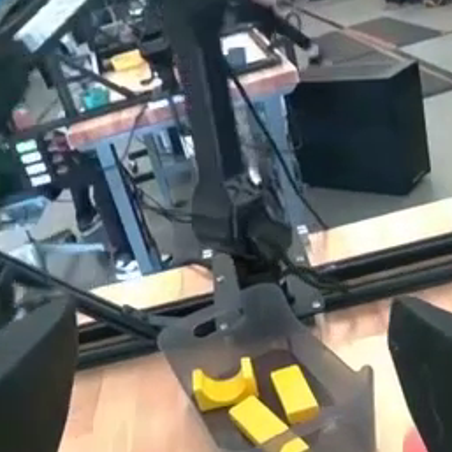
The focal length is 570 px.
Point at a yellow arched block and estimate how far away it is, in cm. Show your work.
Pixel: (217, 394)
Opposite edges: (194, 392), (254, 377)
Size in pixels = sqrt((254 - 194)**2 + (392 - 377)**2) = 62 px
Real size ~ 6.0 cm
Distance = focal length * real size / size in pixels = 570 * 6.0 / 62 = 55.2 cm
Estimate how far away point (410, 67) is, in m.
2.422
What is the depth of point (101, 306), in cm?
66.0
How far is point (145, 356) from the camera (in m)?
0.675
